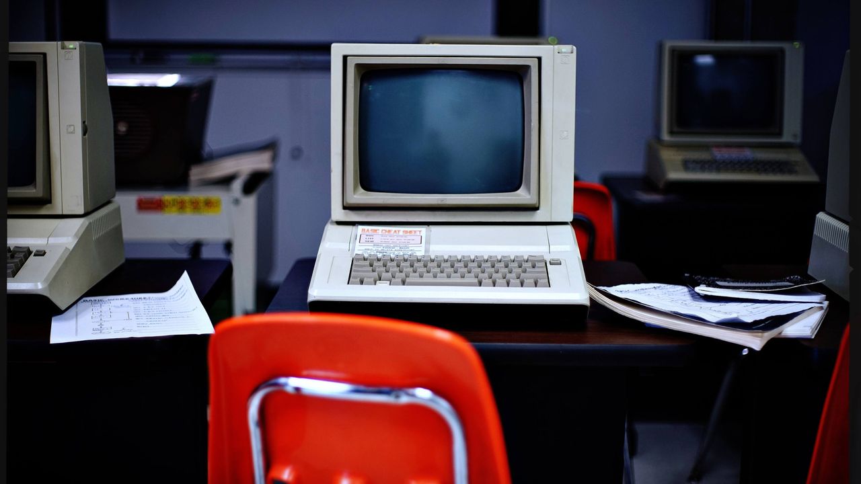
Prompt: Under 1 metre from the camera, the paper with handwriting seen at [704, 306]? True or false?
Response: False.

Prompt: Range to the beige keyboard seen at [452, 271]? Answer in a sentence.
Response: The picture puts the beige keyboard seen at [452, 271] at a depth of 1.63 metres.

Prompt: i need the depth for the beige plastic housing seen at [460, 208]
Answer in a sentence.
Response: The camera sees the beige plastic housing seen at [460, 208] at a depth of 1.78 metres.

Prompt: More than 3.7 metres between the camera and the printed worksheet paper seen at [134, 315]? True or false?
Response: False.

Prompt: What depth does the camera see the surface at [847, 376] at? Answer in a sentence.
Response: Measured from the camera, the surface at [847, 376] is 1.42 metres away.

